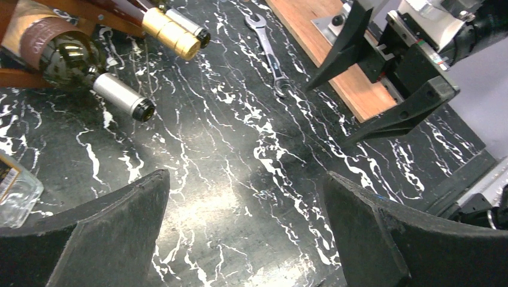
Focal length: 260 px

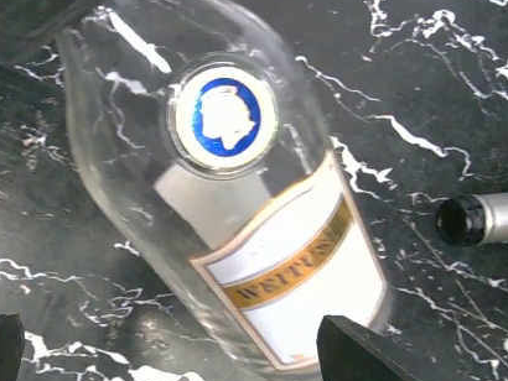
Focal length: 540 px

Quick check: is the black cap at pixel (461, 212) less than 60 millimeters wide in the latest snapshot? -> Yep.
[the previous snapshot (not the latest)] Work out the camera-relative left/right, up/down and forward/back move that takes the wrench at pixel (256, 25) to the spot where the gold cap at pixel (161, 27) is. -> Left 114 millimeters, down 129 millimeters, back 271 millimeters.
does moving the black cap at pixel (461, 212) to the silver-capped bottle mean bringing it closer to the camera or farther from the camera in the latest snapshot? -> Closer.
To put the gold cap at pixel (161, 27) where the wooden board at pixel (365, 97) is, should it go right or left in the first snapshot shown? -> Right.
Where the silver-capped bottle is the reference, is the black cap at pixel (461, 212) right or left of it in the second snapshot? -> Right.
